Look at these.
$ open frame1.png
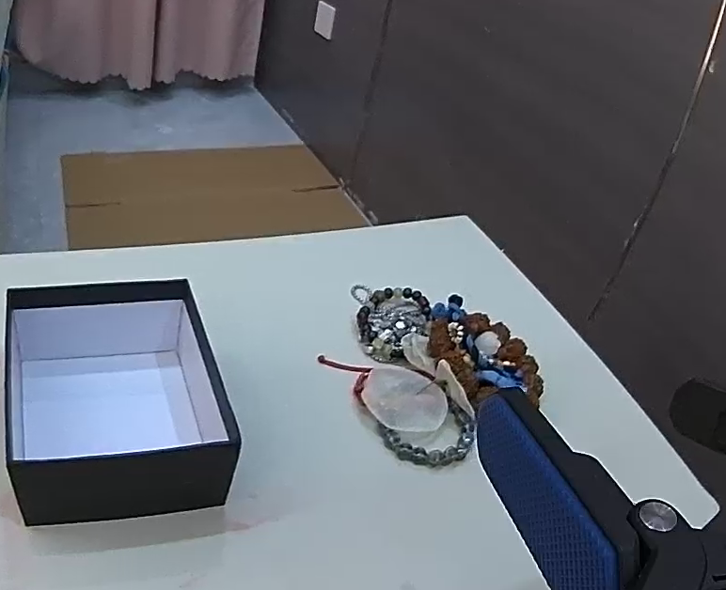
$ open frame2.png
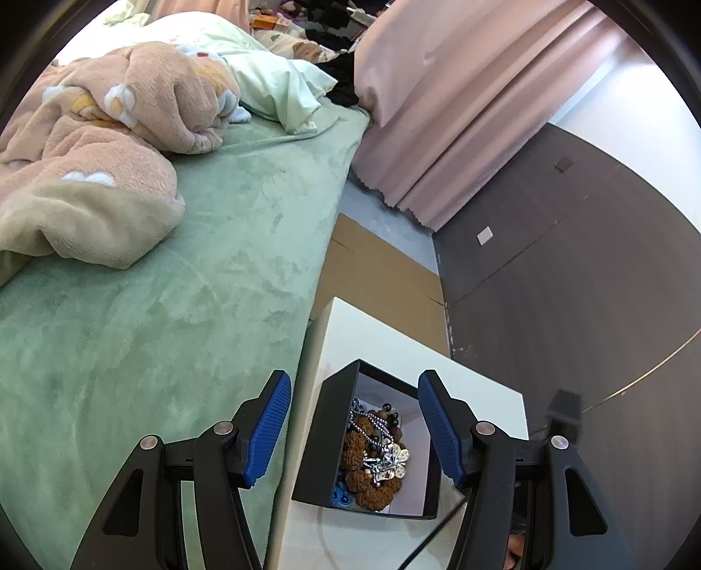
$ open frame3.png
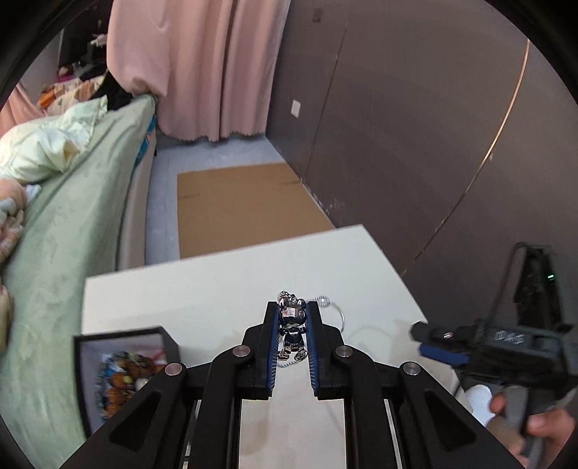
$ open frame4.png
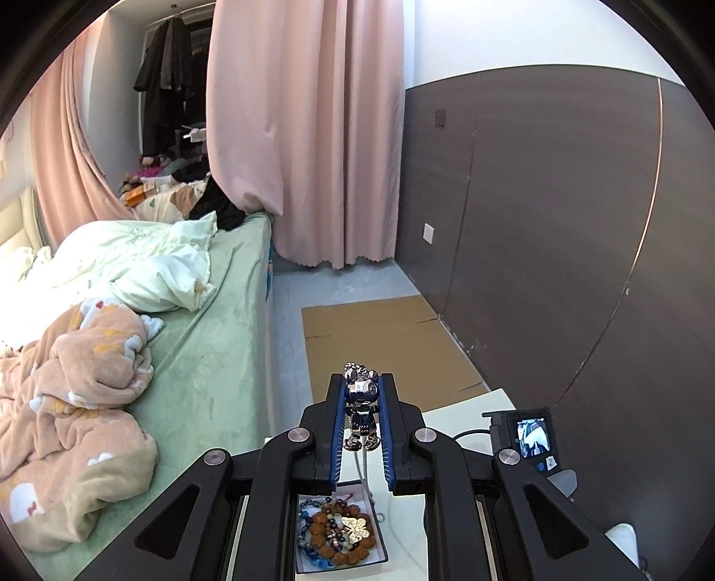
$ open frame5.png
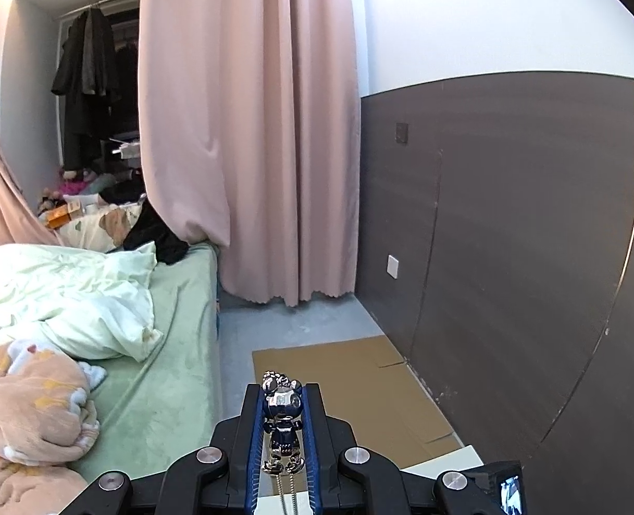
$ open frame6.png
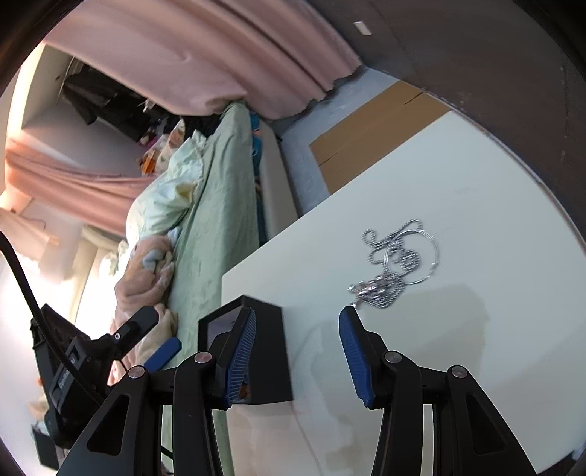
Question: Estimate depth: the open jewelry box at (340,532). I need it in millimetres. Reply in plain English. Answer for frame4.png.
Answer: 256 mm.

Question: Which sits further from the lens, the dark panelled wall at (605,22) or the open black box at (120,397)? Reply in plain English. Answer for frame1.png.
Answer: The dark panelled wall is further.

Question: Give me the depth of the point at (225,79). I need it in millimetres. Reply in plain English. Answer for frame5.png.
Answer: The point at (225,79) sits about 1328 mm away.

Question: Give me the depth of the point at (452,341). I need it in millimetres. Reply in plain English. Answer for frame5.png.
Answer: Around 1051 mm.

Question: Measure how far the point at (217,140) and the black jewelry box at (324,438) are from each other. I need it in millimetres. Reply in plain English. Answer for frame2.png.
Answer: It's about 394 mm.

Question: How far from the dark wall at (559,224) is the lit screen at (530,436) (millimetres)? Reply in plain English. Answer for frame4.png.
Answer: Somewhere around 644 mm.

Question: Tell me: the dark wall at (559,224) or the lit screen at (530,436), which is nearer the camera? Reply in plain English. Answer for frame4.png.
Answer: The nearer one is the lit screen.

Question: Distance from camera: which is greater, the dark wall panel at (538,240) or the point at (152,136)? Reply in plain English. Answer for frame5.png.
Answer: I think the point at (152,136).

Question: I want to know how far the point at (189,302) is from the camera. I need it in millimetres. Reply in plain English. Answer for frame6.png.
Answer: 456 mm.

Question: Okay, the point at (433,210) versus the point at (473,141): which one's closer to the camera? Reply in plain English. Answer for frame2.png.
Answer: The point at (473,141) is closest.

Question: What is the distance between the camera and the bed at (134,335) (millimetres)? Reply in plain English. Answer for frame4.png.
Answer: It's roughly 423 mm from the lens.

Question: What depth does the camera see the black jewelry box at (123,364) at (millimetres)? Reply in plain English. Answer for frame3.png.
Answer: Somewhere near 143 mm.

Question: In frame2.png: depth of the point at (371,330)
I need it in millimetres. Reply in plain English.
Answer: The camera is 318 mm from the point at (371,330).

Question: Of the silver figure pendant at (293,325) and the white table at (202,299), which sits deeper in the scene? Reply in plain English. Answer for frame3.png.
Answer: The white table is more distant.

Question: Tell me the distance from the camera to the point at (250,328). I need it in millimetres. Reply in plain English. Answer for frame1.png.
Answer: 381 mm, roughly.

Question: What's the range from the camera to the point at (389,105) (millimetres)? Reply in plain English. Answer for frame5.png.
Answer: Maybe 1341 mm.

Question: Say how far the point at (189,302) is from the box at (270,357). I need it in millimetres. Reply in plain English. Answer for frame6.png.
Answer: roughly 319 mm

